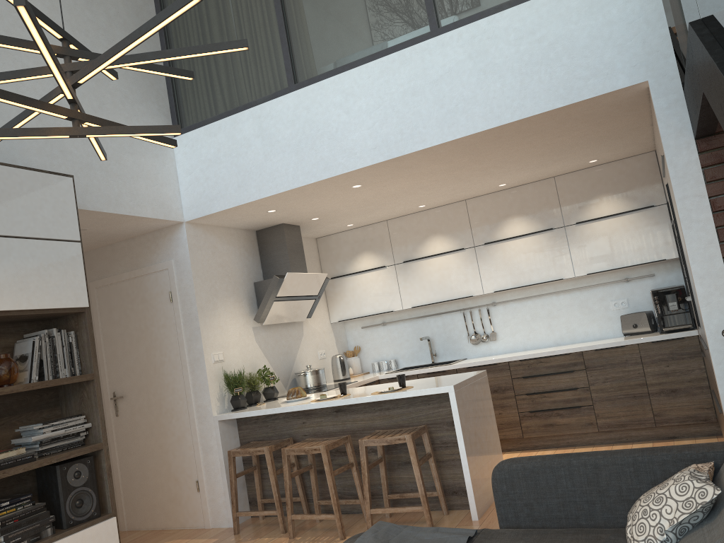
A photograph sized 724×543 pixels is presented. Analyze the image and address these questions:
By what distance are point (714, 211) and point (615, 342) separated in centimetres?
211

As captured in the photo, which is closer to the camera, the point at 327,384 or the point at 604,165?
the point at 604,165

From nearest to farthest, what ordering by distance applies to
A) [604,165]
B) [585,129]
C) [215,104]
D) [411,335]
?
1. [585,129]
2. [215,104]
3. [604,165]
4. [411,335]

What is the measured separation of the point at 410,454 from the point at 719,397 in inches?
71.4

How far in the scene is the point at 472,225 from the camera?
20.1 feet

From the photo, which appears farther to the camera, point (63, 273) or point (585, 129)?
point (585, 129)

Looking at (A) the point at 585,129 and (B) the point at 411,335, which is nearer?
(A) the point at 585,129

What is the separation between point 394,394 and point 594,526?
1919 mm

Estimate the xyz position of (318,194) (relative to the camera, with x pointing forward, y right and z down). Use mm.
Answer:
(4873, -338, -602)

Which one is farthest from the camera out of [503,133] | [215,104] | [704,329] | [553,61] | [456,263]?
[456,263]

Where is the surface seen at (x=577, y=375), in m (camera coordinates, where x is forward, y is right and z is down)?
(5.41, 1.86, 0.90)

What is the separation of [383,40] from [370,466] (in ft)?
9.48

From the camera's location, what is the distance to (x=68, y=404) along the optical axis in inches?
145

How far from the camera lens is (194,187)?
499 centimetres

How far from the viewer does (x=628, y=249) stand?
5.50 metres

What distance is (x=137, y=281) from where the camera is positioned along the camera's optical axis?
206 inches

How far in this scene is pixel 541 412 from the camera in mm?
5543

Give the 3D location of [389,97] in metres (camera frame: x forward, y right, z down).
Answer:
(4.25, 0.19, -1.18)

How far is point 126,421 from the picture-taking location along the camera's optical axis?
5.27 m

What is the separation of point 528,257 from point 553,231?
327 millimetres

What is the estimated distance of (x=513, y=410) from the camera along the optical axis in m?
5.65

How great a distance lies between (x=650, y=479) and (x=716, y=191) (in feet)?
5.95

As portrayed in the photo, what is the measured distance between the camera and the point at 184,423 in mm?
4993
